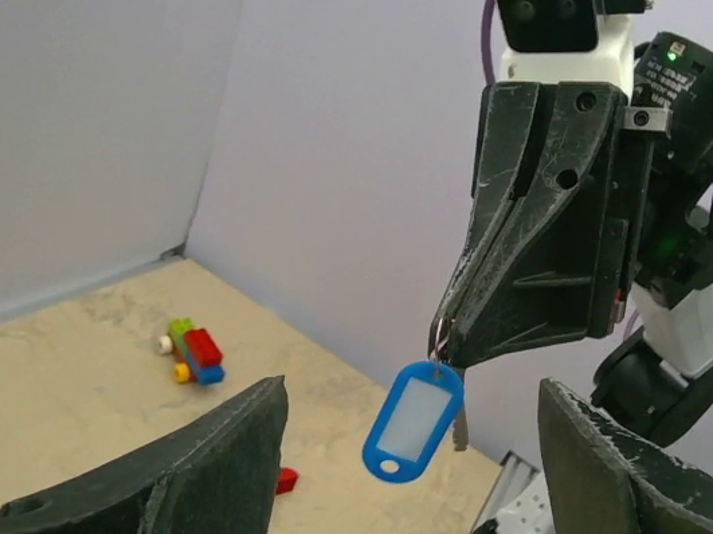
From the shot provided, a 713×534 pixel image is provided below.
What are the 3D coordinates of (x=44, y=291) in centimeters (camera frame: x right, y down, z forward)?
(-46.6, 4.0, 94.7)

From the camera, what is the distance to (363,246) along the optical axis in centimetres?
99.1

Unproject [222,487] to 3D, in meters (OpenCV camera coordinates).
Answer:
(-0.023, 0.038, 0.103)

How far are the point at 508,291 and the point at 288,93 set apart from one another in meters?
0.860

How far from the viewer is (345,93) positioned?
0.927 metres

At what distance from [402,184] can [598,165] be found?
28.08 inches

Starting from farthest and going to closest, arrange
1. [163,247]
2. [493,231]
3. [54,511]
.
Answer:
[163,247], [493,231], [54,511]

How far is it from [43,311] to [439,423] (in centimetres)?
89.4

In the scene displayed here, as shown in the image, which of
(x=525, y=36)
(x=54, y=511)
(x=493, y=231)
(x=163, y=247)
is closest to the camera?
(x=54, y=511)

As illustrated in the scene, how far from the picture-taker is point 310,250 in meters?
1.048

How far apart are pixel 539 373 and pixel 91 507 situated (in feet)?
2.912

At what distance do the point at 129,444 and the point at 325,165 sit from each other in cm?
50.8

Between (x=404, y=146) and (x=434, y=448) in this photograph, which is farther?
(x=404, y=146)

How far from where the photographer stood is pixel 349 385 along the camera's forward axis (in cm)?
99.0

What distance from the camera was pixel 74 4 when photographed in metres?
0.752

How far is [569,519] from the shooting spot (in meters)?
0.103

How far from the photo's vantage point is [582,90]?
210 mm

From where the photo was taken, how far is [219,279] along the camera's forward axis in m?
1.135

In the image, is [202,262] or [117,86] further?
[202,262]

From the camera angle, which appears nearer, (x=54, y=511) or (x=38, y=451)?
(x=54, y=511)

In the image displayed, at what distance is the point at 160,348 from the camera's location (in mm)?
930

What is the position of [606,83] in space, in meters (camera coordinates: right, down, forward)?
(0.093, -0.069, 0.207)
